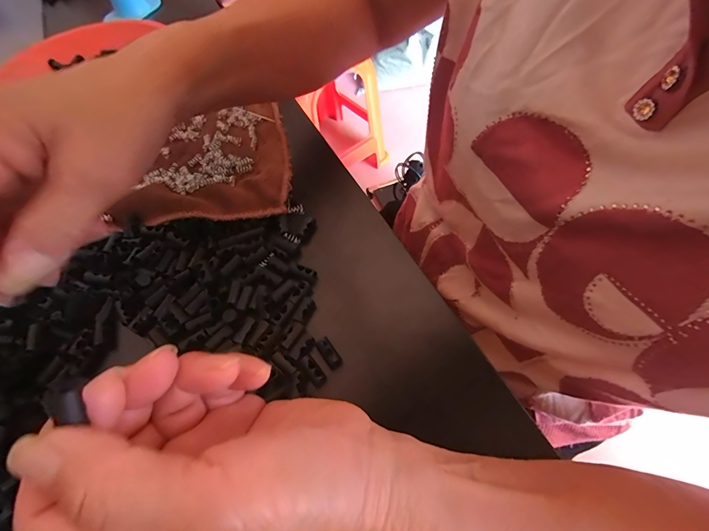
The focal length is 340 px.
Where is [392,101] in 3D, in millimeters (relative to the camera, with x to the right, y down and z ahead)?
(149, -635, 1305)

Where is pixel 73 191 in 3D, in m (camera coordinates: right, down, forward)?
(-0.122, -0.032, 0.147)

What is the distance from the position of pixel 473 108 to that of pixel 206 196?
0.210 m

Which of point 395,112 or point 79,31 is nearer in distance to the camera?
point 79,31

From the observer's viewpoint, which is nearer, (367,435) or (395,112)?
(367,435)

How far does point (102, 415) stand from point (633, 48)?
266mm

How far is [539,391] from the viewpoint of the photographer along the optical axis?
0.292 metres

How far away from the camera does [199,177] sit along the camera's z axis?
0.939ft

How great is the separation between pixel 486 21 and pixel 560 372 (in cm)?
24.6

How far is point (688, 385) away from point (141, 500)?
0.256m

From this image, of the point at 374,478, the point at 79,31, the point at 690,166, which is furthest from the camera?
the point at 79,31

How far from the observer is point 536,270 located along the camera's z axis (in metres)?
0.223

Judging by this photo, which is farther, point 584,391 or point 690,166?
point 584,391

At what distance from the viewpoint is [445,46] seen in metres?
0.261

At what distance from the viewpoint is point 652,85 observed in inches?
5.97

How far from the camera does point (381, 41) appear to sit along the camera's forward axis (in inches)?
12.38

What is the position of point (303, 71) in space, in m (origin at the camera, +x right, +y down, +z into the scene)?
(-0.040, -0.154, 0.268)

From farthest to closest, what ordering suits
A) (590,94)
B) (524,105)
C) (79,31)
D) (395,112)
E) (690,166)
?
1. (395,112)
2. (79,31)
3. (524,105)
4. (590,94)
5. (690,166)

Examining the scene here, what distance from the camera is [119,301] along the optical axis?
23.4 cm

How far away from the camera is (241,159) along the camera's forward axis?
303 mm

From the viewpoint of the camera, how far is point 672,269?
158mm

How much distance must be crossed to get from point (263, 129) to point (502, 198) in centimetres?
22.8
